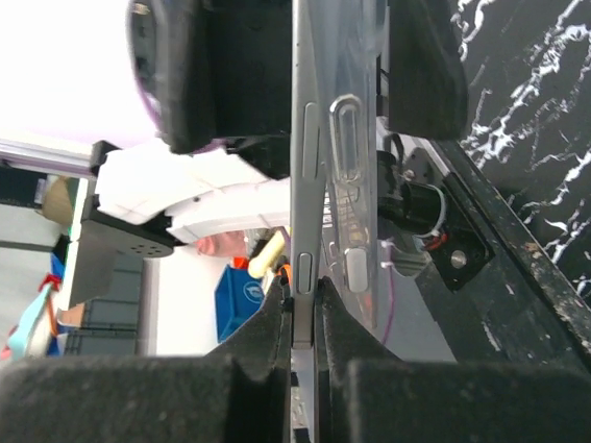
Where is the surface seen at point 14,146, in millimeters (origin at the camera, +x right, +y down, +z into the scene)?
(-435, -116, 645)

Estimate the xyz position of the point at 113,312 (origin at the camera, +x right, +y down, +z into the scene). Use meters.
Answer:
(-1.049, 0.523, 2.368)

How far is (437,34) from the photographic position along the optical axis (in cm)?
11.0

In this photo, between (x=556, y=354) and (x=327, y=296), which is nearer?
(x=327, y=296)

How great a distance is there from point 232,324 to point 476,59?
2058 millimetres

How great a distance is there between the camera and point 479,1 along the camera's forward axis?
487 millimetres

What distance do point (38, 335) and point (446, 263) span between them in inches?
91.00

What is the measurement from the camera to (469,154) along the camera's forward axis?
1.528 ft

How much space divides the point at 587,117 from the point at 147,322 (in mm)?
2459

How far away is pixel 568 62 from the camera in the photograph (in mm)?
370

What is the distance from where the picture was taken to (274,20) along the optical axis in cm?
16.4

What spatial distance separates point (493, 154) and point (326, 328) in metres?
0.410

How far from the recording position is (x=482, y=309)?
0.416 meters

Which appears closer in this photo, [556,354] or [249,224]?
[556,354]

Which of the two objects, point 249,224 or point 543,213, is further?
point 249,224

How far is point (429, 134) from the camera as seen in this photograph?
116mm

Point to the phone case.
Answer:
(352, 186)

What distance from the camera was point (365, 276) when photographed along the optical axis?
121mm
